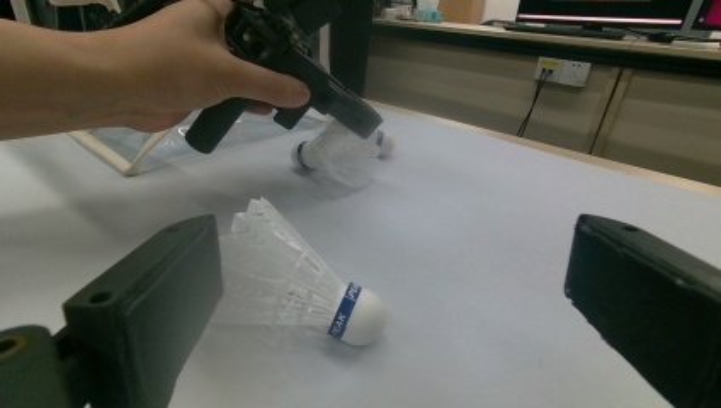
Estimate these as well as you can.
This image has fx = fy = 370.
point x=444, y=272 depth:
22.6 centimeters
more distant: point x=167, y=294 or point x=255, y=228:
point x=255, y=228
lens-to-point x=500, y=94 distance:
145.4 centimeters
